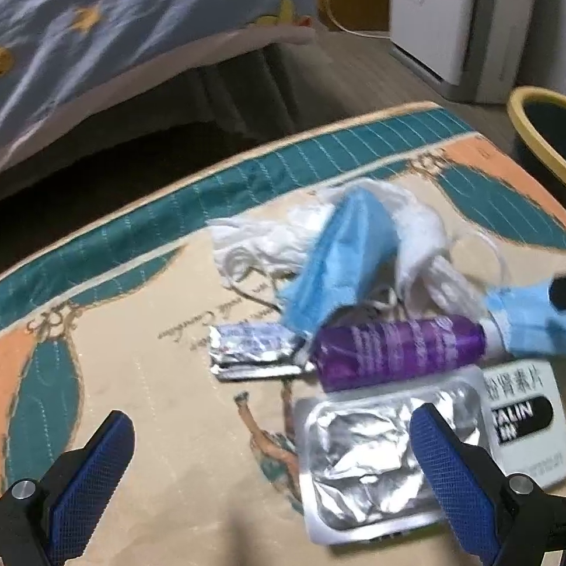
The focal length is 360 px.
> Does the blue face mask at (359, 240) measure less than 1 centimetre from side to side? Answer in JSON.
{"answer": false}
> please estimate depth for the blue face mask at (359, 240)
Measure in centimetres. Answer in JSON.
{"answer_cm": 18.3}
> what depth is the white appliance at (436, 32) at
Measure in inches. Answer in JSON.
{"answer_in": 25.4}
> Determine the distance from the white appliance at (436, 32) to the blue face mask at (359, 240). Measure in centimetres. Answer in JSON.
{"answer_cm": 91.3}
